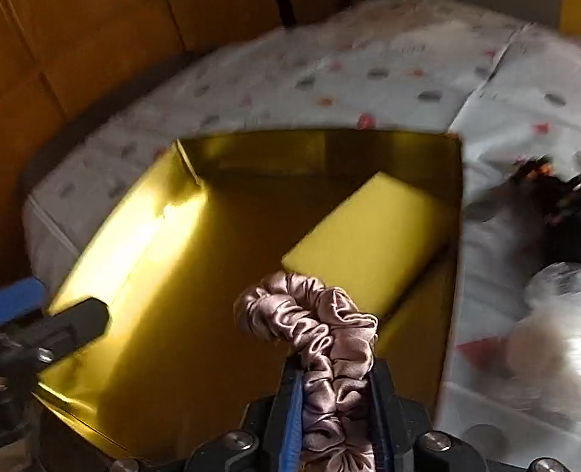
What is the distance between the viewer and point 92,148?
1.796ft

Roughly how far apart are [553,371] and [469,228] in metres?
0.14

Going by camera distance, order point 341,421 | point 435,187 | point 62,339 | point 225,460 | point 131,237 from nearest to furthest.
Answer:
1. point 225,460
2. point 341,421
3. point 62,339
4. point 435,187
5. point 131,237

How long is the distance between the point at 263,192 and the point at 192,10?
2.873 feet

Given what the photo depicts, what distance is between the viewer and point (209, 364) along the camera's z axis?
0.776ft

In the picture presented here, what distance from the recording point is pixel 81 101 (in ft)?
2.63

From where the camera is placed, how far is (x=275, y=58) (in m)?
0.59

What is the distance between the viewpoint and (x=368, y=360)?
10.6 centimetres

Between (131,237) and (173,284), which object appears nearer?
(173,284)

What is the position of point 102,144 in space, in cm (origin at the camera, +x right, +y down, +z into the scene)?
(-31.1, -15.5, 54.8)

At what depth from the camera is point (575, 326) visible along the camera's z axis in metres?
0.15

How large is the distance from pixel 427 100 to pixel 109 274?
1.227 feet

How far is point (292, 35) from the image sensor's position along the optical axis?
0.67 metres

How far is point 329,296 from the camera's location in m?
0.12

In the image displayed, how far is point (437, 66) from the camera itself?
444 millimetres

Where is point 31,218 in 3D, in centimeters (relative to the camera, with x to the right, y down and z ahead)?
(-39.5, -3.5, 46.9)

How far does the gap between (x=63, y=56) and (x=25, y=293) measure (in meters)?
0.82

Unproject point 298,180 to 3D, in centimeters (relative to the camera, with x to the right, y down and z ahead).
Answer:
(0.7, -5.0, 33.9)

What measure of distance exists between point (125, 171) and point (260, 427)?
0.45m

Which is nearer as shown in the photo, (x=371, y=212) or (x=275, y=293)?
(x=275, y=293)

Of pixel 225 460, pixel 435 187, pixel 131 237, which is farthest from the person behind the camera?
pixel 131 237

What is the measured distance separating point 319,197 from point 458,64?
31.3 cm

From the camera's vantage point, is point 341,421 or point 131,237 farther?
point 131,237
